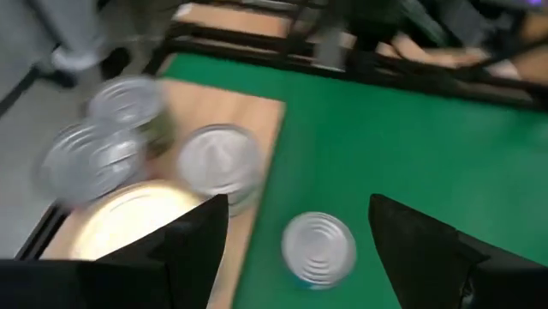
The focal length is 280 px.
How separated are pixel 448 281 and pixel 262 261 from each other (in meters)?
0.29

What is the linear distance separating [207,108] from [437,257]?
364 millimetres

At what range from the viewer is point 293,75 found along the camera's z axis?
51.2 centimetres

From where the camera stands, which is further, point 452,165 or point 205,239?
point 452,165

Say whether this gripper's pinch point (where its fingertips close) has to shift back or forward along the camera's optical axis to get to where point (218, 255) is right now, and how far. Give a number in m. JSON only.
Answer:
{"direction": "back", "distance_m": 0.018}

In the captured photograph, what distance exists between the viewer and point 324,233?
0.33 meters

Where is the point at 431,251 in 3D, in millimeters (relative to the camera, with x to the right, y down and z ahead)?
(39, 24, 70)

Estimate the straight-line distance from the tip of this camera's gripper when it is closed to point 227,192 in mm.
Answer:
161

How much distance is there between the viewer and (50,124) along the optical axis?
48.83 inches

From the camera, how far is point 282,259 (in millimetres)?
334

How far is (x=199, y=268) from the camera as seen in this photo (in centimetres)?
7.5

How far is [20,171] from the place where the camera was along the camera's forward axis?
3.612 feet

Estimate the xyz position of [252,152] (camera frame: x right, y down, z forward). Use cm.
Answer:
(-2.5, -0.5, 28.3)

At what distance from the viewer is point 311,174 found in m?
0.40

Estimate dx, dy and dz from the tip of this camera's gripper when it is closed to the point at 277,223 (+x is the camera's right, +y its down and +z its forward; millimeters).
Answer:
(-8, 66, 248)

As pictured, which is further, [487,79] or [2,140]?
[2,140]

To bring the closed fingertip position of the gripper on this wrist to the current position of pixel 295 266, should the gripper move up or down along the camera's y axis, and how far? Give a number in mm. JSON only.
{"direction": "down", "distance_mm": 99}

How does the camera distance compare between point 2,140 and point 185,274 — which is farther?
point 2,140

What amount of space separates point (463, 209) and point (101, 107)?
1.599ft

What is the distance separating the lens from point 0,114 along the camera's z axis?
1.25m

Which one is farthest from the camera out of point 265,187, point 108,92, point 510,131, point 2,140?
point 2,140

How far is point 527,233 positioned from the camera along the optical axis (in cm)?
38.4

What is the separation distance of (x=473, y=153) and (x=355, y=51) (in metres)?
0.26

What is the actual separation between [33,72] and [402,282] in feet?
6.05

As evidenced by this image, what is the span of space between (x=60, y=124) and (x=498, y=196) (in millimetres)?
1564

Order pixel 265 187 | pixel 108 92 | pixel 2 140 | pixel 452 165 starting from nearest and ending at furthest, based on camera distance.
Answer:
pixel 108 92 < pixel 265 187 < pixel 452 165 < pixel 2 140

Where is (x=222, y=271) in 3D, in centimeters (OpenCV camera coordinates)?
(-5.4, 11.4, 27.7)
